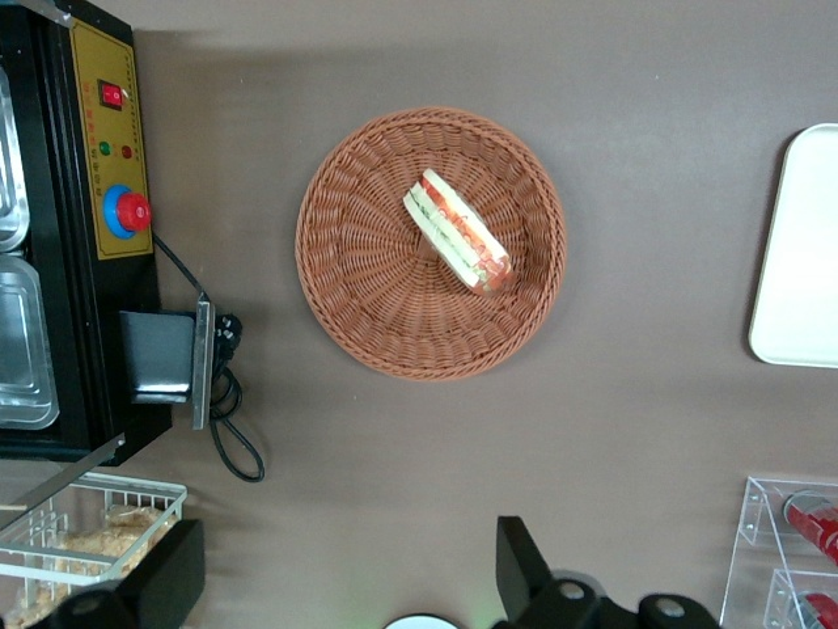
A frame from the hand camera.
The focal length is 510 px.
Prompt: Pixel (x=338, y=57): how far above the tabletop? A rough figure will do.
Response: 0 millimeters.

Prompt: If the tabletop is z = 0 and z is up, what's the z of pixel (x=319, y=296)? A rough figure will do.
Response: 52 millimeters.

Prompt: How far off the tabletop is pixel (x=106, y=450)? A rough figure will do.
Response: 132 millimeters.

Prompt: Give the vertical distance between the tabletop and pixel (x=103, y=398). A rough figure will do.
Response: 124 millimeters.

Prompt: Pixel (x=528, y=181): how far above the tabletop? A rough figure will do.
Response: 47 millimeters.

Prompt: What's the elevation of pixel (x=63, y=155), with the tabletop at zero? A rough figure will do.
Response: 134 millimeters.

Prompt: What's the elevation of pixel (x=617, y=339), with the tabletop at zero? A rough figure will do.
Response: 0 millimeters.

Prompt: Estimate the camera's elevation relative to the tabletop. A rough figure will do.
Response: 606 millimeters.

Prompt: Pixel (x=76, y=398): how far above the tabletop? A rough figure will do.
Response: 136 millimeters.

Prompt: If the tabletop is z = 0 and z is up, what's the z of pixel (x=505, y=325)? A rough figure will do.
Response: 35 millimeters.

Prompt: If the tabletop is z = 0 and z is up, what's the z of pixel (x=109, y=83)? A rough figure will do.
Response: 67 millimeters.

